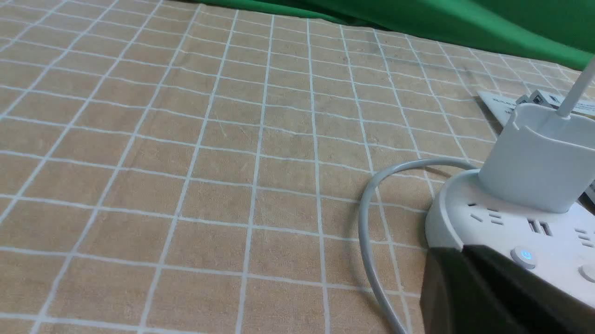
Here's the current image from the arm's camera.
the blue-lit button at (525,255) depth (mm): 263
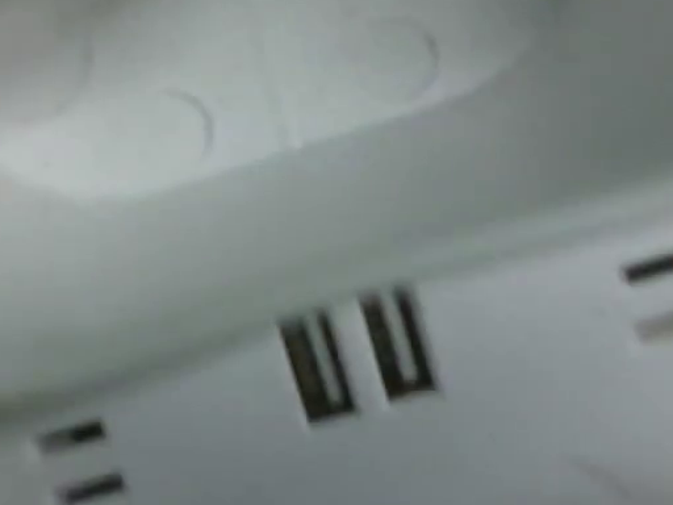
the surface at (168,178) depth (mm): 120
